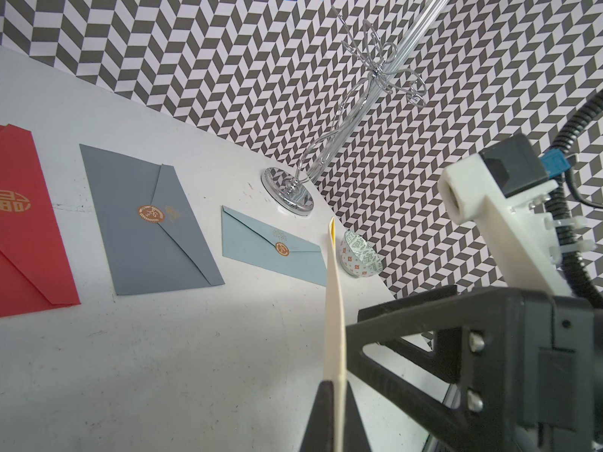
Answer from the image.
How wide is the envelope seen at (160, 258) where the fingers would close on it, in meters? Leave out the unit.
0.119
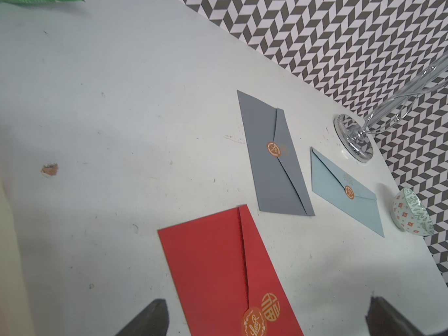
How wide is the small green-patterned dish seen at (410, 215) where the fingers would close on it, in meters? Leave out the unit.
0.084
